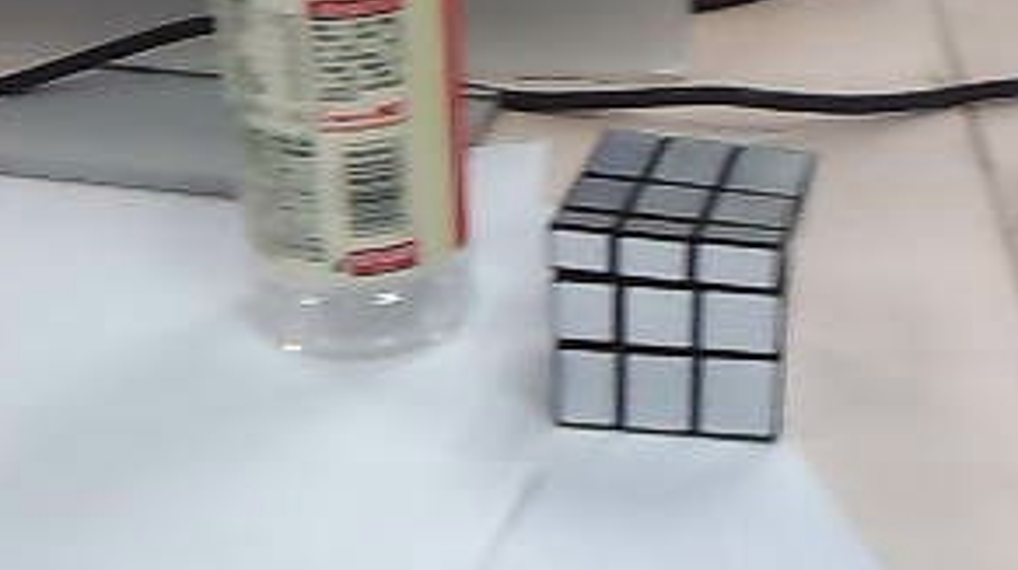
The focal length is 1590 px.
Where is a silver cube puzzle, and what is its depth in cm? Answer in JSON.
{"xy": [669, 239], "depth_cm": 37.9}
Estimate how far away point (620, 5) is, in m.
0.596
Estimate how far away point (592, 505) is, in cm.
38.5
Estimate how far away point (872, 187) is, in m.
0.528
